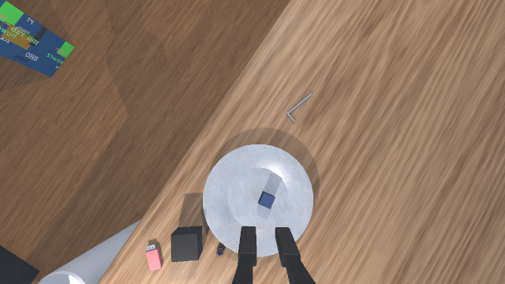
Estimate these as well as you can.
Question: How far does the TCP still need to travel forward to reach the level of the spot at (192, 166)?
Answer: 27cm

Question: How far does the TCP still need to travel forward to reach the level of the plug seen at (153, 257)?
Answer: 24cm

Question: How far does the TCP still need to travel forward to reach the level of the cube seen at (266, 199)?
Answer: 25cm

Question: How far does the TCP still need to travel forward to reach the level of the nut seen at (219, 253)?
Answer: 26cm

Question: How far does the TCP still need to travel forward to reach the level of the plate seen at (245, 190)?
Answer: 27cm

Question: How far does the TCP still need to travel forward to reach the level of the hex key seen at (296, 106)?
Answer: 29cm

